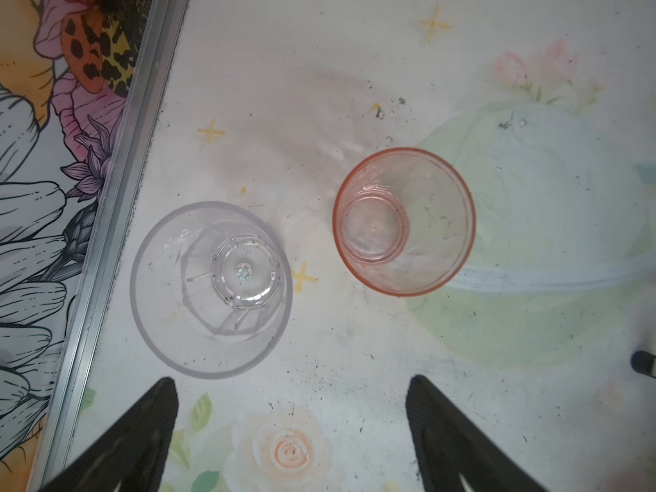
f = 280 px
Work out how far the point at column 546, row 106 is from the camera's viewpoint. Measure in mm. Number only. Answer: 236
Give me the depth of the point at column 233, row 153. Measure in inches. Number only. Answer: 8.7
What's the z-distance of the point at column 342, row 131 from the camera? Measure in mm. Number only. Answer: 226
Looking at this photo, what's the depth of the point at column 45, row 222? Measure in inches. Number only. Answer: 8.0
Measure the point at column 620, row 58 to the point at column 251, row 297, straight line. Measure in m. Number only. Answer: 0.336
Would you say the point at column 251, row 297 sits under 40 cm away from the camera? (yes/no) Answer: yes
